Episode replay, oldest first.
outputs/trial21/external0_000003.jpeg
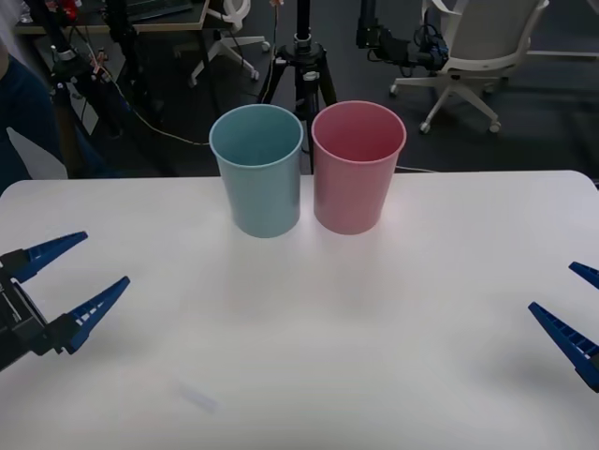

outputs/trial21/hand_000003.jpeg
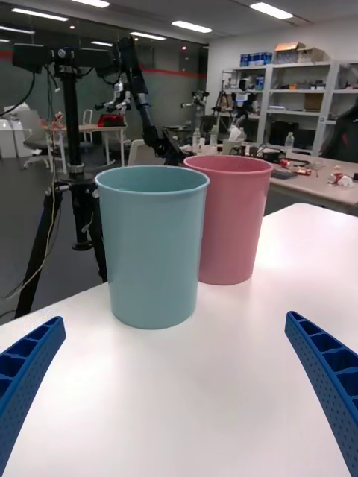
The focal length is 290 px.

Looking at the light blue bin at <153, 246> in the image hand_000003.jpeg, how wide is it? 0.142 metres
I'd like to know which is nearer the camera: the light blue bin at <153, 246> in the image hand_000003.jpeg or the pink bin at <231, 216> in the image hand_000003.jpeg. the light blue bin
